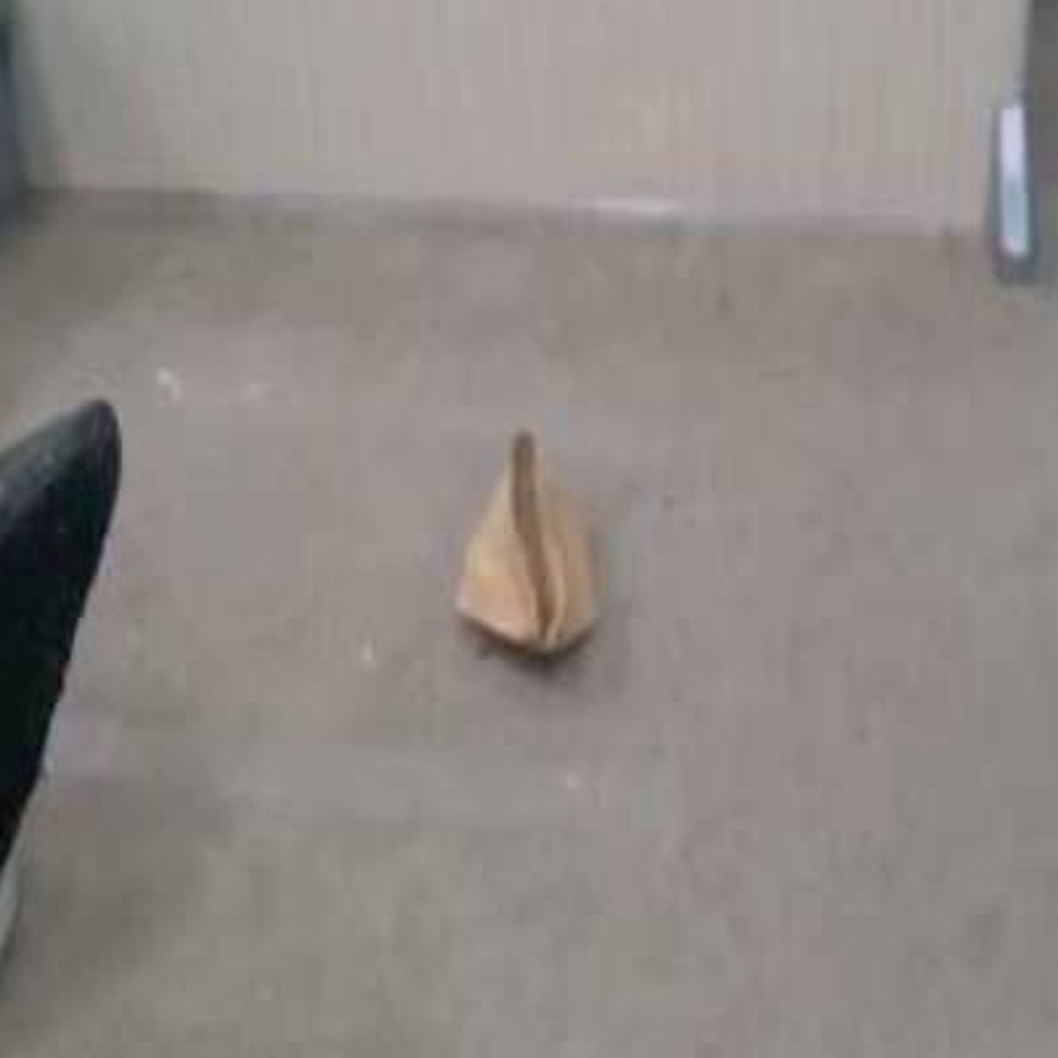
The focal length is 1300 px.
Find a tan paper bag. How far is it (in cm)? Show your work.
Position in the image: (529, 560)
Edges: (477, 524), (598, 578)
Size in pixels = √((598 - 477)² + (578 - 524)²) = 133 px
Actual size ≈ 10.6 cm
Distance = focal length · actual size / size in pixels = 1300 · 10.6 / 133 = 103.6 cm
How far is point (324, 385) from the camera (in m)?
1.247
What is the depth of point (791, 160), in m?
1.533
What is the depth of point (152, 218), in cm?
162.7
